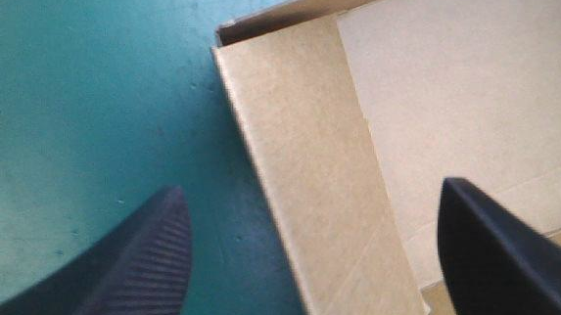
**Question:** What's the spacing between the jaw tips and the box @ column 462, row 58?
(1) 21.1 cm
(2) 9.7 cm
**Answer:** 1

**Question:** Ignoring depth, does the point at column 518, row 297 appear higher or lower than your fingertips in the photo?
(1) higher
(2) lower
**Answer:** 2

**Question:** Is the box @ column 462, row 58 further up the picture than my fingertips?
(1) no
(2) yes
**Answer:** 2

